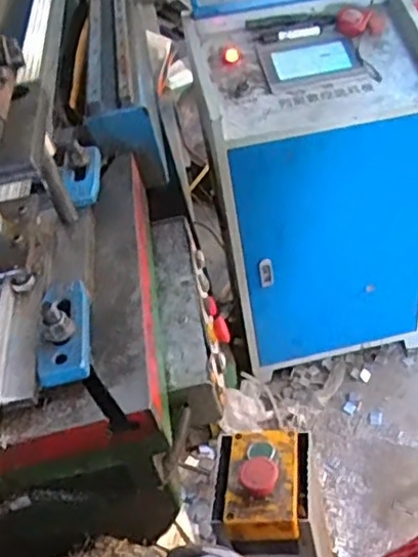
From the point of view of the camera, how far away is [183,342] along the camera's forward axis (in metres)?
0.845

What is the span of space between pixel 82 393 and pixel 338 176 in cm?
82.7

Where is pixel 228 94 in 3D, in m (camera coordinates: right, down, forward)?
(0.041, -0.357, 1.241)

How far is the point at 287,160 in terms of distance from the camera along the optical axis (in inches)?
49.43

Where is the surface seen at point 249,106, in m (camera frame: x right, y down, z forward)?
(0.080, -0.331, 1.230)

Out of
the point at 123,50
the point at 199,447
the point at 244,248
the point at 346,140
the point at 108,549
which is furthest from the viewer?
the point at 199,447

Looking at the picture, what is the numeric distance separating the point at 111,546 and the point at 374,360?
1005 mm

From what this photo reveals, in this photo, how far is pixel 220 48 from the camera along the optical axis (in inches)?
52.26

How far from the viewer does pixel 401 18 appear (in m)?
1.309

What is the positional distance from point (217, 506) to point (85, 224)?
1.355 feet

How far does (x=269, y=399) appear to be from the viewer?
1595mm

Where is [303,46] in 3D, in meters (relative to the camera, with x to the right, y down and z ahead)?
(0.199, -0.483, 1.314)

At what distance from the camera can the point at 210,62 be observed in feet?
4.304

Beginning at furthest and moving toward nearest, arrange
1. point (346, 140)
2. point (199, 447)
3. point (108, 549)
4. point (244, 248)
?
point (199, 447) > point (244, 248) > point (346, 140) > point (108, 549)

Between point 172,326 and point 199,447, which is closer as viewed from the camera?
point 172,326

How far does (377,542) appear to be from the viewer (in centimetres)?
131.7

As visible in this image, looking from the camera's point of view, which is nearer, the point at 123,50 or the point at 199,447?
the point at 123,50

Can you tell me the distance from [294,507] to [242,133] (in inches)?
30.38

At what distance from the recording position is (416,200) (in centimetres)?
142.4

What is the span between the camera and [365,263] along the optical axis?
58.95 inches

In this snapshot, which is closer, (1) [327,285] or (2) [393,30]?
(2) [393,30]

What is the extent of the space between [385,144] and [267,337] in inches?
22.21

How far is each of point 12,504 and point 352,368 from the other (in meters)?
1.091
